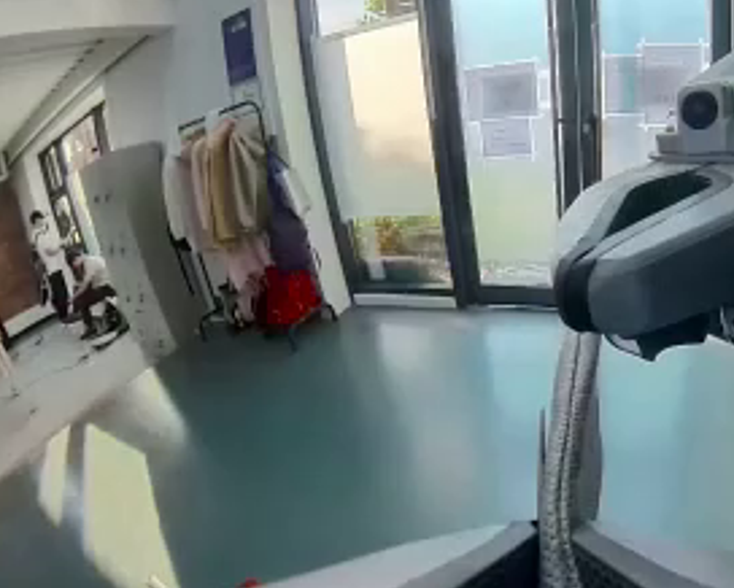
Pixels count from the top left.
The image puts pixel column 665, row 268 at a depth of 9 centimetres.
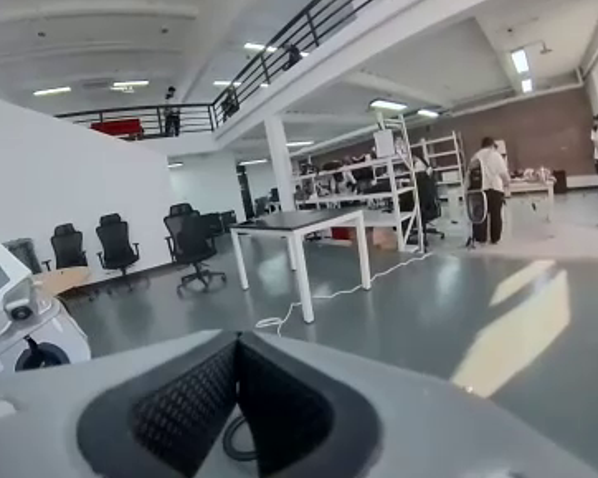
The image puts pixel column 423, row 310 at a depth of 174 centimetres.
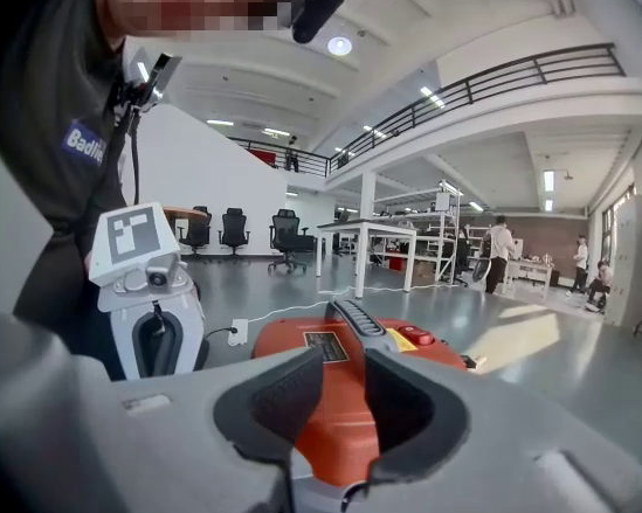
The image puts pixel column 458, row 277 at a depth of 327 centimetres.
